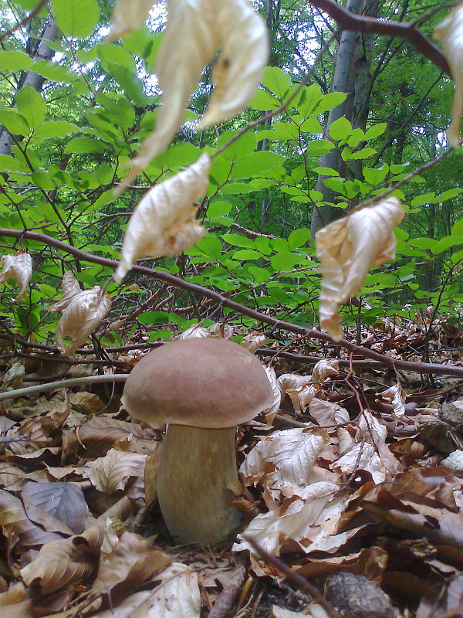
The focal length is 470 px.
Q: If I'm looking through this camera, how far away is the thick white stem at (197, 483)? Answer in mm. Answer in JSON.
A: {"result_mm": 343}
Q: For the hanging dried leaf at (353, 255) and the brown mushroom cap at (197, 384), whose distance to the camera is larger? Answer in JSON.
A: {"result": "brown mushroom cap"}
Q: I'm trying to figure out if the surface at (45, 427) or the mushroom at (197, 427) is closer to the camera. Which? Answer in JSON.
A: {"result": "mushroom at (197, 427)"}
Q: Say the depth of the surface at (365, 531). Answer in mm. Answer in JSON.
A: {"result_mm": 294}
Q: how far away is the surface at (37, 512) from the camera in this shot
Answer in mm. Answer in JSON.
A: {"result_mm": 332}
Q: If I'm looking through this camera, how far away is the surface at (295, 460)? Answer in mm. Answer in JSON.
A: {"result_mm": 379}
